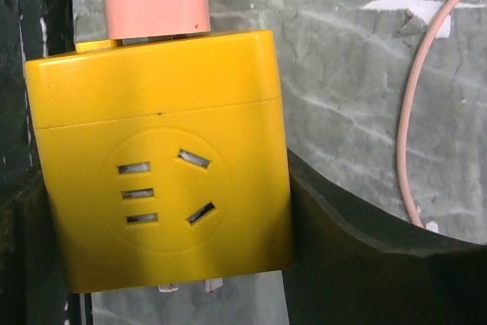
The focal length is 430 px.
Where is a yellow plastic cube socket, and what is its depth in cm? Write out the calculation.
Position in the image: (157, 114)
Opposite edges: (44, 172), (285, 145)
Apparent span = sqrt((285 - 44)**2 + (172 - 145)**2) = 243 px
Actual span ~ 5.7 cm
Distance from the camera = focal length * actual span / apparent span = 430 * 5.7 / 243 = 10.1 cm
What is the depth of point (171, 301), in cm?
17.3
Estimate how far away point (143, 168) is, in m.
0.10
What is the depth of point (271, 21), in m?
0.15
